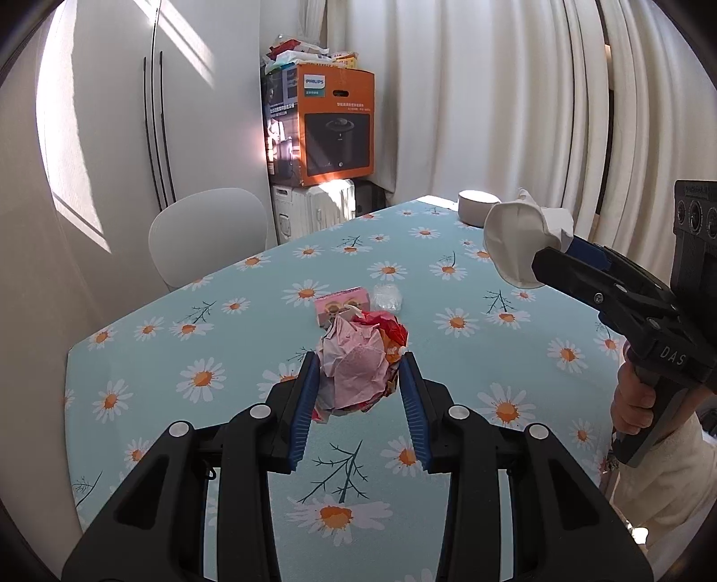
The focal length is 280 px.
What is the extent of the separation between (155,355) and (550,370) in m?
0.471

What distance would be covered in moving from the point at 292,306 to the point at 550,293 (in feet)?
1.313

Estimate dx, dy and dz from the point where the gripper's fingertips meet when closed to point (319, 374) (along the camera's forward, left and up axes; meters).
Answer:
(-0.016, 0.016, -0.001)

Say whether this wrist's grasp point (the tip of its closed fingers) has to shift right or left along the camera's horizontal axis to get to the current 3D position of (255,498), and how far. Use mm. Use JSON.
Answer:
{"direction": "left", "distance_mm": 22}

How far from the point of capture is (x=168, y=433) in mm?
60

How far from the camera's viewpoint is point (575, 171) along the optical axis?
25.52 inches

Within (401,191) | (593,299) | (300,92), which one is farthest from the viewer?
(401,191)

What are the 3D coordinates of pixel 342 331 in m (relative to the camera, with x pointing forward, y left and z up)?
(0.128, 0.007, -0.019)

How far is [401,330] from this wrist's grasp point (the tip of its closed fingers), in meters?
0.027

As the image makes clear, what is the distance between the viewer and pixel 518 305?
1.149 feet

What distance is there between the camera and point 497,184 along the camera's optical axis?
0.916 meters

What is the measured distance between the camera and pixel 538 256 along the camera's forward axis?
11.5 cm

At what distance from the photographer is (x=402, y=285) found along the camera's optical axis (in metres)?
0.394

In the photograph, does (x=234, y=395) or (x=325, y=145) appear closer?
(x=234, y=395)

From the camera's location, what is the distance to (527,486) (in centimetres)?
4.9

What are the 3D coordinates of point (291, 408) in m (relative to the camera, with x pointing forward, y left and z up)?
(0.082, 0.021, -0.038)

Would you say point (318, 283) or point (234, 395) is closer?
point (234, 395)

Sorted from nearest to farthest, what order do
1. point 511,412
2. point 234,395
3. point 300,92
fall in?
1. point 511,412
2. point 234,395
3. point 300,92

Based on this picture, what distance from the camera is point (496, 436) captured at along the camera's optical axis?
68mm

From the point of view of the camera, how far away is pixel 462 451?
0.061m

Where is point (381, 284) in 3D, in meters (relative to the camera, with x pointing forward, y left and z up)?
(0.397, -0.034, 0.011)

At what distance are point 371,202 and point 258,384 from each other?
136.6 cm

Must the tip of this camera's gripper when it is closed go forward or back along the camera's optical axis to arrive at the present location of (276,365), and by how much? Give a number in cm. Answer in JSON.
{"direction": "forward", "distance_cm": 14.0}

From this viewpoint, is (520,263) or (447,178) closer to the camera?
(520,263)

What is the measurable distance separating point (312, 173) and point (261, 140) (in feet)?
1.070

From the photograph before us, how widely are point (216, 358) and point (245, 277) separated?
17.5cm

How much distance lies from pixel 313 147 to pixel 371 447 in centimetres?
108.0
